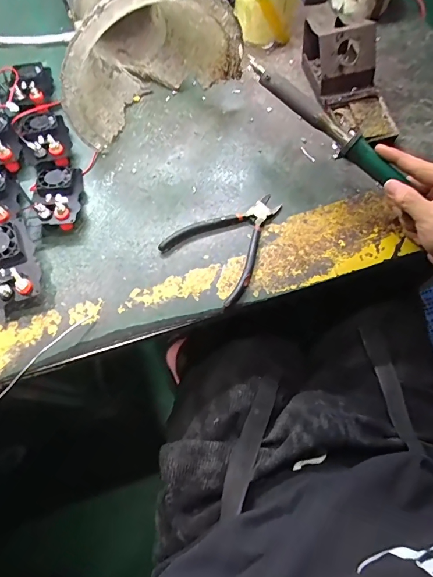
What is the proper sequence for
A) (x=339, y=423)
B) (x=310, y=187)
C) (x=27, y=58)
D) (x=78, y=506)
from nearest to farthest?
(x=339, y=423), (x=310, y=187), (x=27, y=58), (x=78, y=506)

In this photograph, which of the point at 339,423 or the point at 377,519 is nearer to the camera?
the point at 377,519

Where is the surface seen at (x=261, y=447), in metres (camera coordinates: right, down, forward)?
(0.049, 0.174, 0.428)

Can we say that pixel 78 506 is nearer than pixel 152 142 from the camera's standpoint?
No

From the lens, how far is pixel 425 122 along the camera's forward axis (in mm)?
517

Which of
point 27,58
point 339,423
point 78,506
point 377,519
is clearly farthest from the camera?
point 78,506

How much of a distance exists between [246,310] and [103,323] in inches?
6.27

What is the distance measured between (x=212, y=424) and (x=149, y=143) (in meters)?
0.357

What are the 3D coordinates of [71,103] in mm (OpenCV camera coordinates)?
(-157, -200, 422)

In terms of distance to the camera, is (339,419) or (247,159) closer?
(339,419)

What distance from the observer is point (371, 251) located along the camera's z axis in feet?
1.482

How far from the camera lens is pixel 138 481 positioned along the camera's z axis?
3.581ft

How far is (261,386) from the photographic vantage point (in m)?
0.461

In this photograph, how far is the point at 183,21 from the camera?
18.62 inches

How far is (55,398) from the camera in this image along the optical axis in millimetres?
1012

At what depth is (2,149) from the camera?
1.523 feet

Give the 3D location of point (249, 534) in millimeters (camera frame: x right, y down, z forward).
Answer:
(31, 227, 360)

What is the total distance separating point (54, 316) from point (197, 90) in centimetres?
35.3

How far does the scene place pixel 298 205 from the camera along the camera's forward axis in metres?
0.478

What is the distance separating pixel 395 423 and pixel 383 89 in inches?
17.31

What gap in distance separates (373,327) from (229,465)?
259mm

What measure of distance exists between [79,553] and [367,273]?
101.2 cm

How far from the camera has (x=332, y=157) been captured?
49.2 centimetres
